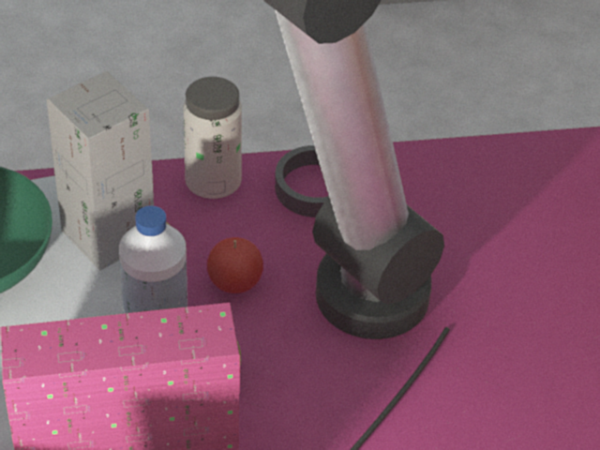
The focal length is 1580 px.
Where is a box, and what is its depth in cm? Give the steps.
Location: (100, 164)
Edge pixels: (56, 175), (151, 165)
Span in the image = √((151 − 56)² + (175 − 165)²) = 96 px
True span ≈ 10.4 cm
Depth = focal length × true span / span in the image = 1580 × 10.4 / 96 = 171.2 cm
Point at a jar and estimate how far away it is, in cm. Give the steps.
Location: (213, 137)
Edge pixels: (212, 76), (212, 198)
Span in the image = 198 − 76 = 122 px
True span ≈ 14.1 cm
Depth = focal length × true span / span in the image = 1580 × 14.1 / 122 = 182.6 cm
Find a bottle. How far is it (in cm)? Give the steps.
Location: (153, 264)
Edge pixels: (120, 261), (186, 256)
Span in the image = √((186 − 120)² + (261 − 256)²) = 66 px
True span ≈ 6.5 cm
Depth = focal length × true span / span in the image = 1580 × 6.5 / 66 = 155.6 cm
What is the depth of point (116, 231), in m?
1.676
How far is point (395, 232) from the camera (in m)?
1.561
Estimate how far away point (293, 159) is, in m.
1.804
